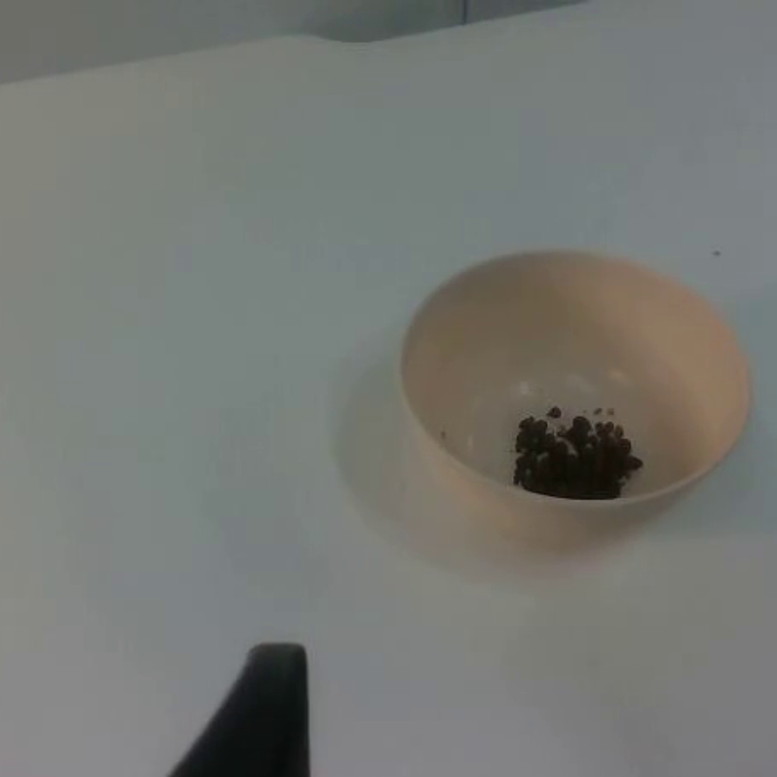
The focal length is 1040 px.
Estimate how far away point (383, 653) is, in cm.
43.0
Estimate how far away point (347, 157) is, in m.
0.652
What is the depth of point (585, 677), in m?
0.420
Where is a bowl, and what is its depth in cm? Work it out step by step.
Location: (584, 332)
Edges: (426, 458), (716, 313)
Span in pixels = √((716 - 426)² + (458 - 313)²) = 324 px
Actual span ≈ 14.3 cm
Distance = focal length · actual span / span in pixels = 1040 · 14.3 / 324 = 45.9 cm
